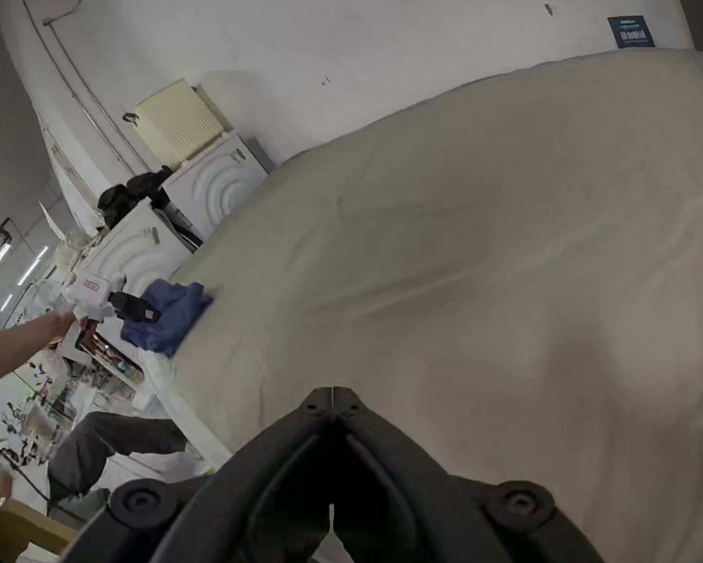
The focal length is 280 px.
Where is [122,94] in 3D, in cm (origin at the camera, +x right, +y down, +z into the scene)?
(-190.5, -156.1, 138.3)

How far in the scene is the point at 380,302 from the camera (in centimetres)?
25.8

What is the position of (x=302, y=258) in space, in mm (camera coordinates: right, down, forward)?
(-74, -35, 411)

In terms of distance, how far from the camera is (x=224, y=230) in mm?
935

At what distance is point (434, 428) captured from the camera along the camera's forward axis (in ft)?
0.503

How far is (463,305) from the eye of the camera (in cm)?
20.6

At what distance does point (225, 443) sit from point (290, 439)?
0.252m

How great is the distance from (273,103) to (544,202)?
4.763 feet

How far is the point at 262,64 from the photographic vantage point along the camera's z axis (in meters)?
1.041

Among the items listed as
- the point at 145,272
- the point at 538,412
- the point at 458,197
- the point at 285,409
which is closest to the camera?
the point at 538,412

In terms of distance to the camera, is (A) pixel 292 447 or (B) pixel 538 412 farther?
(B) pixel 538 412

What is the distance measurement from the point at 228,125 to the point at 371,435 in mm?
1884

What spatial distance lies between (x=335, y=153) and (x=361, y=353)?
2.644 feet

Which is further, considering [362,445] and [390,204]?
[390,204]

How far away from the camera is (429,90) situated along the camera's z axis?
89.6cm

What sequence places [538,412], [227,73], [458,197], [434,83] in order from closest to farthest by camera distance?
[538,412] < [458,197] < [434,83] < [227,73]

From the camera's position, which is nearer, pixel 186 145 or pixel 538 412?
pixel 538 412

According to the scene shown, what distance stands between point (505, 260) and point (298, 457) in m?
0.214

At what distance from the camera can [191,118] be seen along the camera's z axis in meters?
1.207

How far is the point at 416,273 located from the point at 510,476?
189mm

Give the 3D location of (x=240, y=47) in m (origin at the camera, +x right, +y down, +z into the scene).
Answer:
(-0.552, -1.193, 0.986)

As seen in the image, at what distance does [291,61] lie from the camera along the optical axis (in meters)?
0.994

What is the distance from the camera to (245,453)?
6.4 cm
